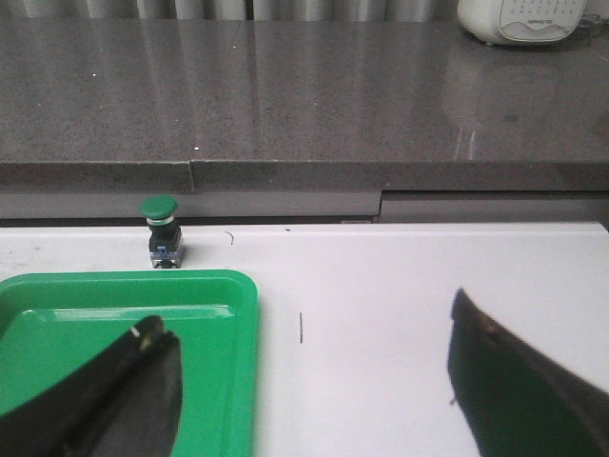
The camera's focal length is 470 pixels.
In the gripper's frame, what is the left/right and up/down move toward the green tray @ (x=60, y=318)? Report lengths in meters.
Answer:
0.241 m left and 0.183 m down
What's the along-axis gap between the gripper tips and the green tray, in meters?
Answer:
Approx. 0.298 m
